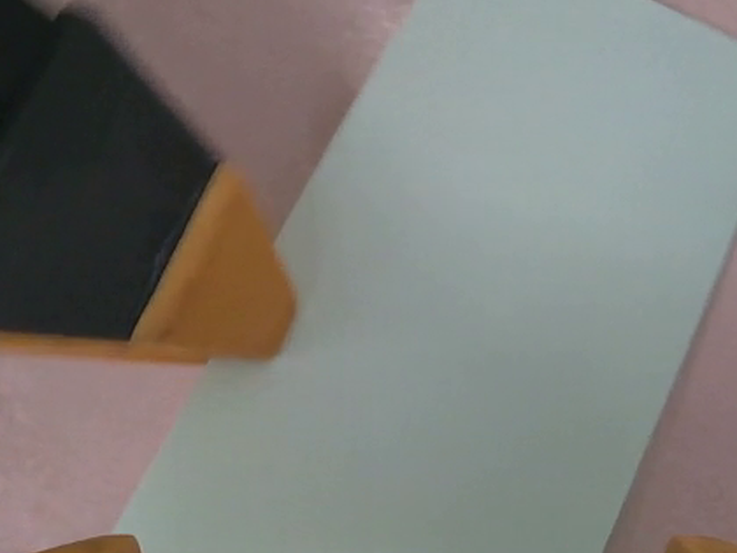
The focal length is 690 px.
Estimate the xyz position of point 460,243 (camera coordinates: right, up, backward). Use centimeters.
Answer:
(2.6, 0.9, -19.5)

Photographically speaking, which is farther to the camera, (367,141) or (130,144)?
(367,141)

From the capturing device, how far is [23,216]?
0.107m

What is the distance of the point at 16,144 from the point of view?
0.355ft

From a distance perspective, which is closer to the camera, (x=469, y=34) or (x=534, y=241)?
(x=534, y=241)

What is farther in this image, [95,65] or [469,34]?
[469,34]

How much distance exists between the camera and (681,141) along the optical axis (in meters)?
0.187

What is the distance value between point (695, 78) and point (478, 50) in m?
0.064

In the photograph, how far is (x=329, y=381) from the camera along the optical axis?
0.192 metres

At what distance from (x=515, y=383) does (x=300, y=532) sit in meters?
0.069

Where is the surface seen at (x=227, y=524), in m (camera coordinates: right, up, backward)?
(-0.039, -0.068, -0.186)

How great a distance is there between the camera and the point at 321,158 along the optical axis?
0.218 metres

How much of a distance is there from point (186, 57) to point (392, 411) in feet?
0.483

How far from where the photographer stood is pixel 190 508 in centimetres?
19.1

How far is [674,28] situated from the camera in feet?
0.654

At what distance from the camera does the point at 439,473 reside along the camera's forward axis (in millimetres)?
175
